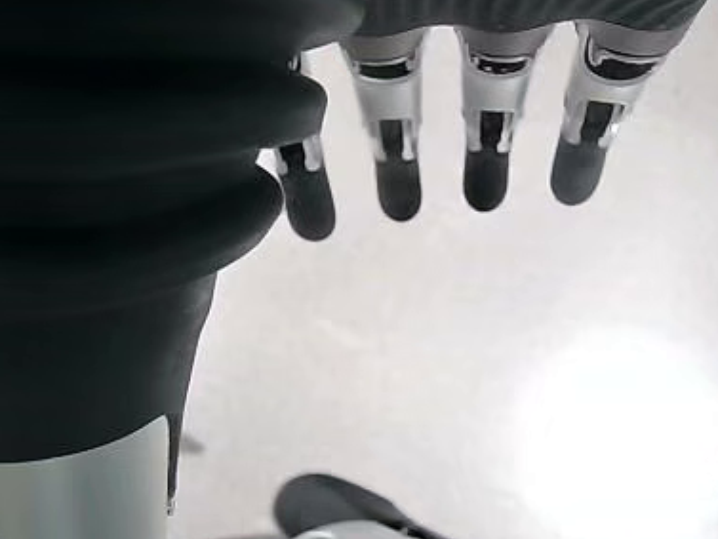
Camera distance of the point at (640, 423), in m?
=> 0.576 metres
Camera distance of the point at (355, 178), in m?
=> 0.694 metres
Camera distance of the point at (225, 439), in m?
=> 0.607 metres
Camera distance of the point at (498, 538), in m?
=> 0.552 metres
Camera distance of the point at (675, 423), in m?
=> 0.573 metres
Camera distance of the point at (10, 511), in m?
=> 0.057 metres
